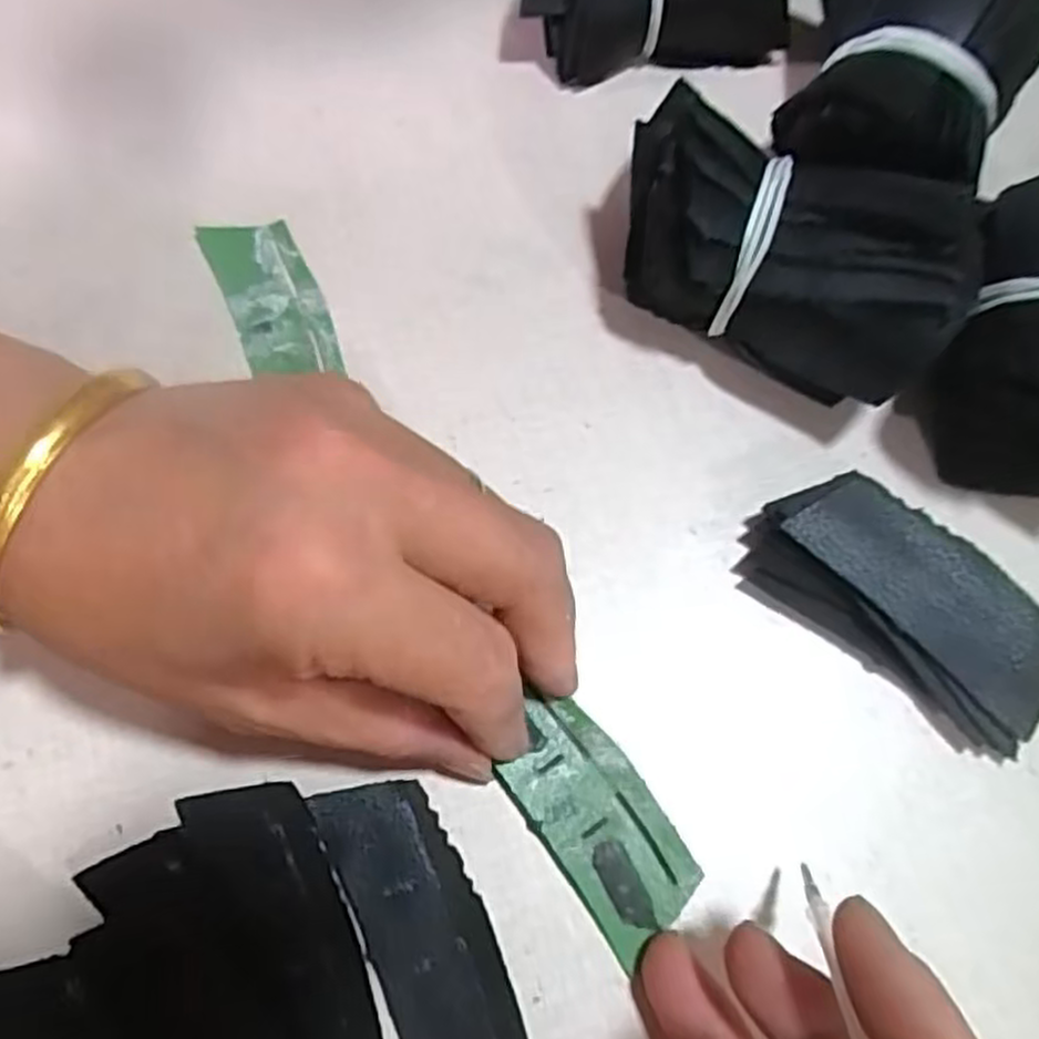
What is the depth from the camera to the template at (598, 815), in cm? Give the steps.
Edges: (525, 693), (676, 921)
True size parallel to the image plane ≈ 6.6 cm
Size in the image = √((676 − 525)² + (921 − 693)²) = 273 px
Focal length ≈ 850 px
Depth = focal length × true size ÷ size in the image = 850 × 6.6 ÷ 273 = 20.5 cm
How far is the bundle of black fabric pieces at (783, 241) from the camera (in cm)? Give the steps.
Edges: (629, 193), (966, 319)
True size parallel to the image plane ≈ 9.8 cm
Size in the image = √((966 − 629)² + (319 − 193)²) = 360 px
Depth = focal length × true size ÷ size in the image = 850 × 9.8 ÷ 360 = 23.1 cm
